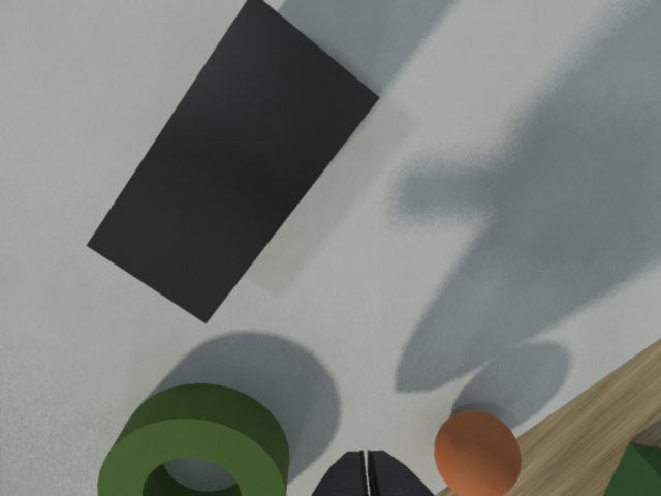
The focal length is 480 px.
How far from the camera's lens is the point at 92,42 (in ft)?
0.435

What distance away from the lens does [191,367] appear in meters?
0.164

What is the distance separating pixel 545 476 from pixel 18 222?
0.663 ft

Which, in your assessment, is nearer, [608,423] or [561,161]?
[561,161]

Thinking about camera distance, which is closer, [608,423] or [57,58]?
[57,58]

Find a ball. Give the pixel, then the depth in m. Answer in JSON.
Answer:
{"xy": [477, 455], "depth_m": 0.147}

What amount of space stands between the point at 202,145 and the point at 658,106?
12.9cm

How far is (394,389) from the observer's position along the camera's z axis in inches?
6.59

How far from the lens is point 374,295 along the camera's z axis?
0.157 meters

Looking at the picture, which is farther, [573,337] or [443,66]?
[573,337]

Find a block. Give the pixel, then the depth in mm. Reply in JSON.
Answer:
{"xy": [232, 161], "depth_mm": 106}

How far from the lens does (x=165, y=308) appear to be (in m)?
0.157

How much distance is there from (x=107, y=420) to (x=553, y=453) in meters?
0.161

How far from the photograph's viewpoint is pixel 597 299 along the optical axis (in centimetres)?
15.8

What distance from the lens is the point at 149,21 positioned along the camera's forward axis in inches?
5.17

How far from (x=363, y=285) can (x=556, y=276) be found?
62 mm

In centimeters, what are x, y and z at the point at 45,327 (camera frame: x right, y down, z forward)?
(-9.3, 2.6, 15.8)

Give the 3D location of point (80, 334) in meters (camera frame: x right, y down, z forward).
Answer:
(-0.083, 0.028, 0.159)

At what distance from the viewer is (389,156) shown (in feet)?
0.470
